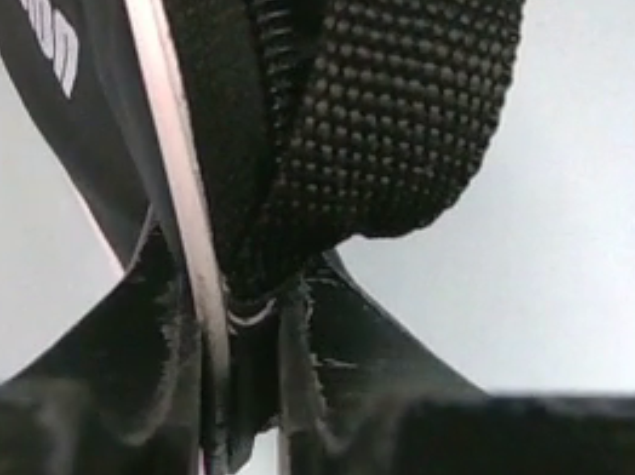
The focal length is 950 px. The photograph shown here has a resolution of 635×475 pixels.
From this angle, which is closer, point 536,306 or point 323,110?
point 323,110

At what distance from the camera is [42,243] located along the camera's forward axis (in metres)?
0.297

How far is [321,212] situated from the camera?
10.4cm

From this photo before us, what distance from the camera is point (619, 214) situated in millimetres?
228

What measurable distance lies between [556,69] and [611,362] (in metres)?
0.072

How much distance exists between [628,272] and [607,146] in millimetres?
30

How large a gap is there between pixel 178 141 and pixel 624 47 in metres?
0.164

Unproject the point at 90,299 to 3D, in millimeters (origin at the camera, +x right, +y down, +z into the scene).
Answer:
(-68, 18, 285)

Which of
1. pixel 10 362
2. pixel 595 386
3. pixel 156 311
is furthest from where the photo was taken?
pixel 10 362

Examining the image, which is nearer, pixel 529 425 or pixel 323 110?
pixel 529 425

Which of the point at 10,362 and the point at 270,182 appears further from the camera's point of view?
the point at 10,362

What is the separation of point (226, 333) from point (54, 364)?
0.018m

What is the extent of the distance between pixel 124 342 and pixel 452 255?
6.30 inches

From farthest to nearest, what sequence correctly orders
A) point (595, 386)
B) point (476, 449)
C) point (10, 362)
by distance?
point (10, 362) → point (595, 386) → point (476, 449)

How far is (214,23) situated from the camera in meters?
0.102

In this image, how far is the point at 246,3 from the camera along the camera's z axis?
10.3 cm

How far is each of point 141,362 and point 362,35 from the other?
0.136 ft

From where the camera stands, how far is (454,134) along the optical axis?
0.352 feet

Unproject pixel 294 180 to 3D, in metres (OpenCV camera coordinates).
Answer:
(-0.003, -0.006, 0.102)

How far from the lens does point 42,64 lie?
17.4 centimetres

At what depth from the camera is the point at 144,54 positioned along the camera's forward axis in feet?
0.333

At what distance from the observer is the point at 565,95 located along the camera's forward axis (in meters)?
0.237

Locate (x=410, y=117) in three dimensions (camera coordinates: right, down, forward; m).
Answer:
(0.010, -0.013, 0.104)
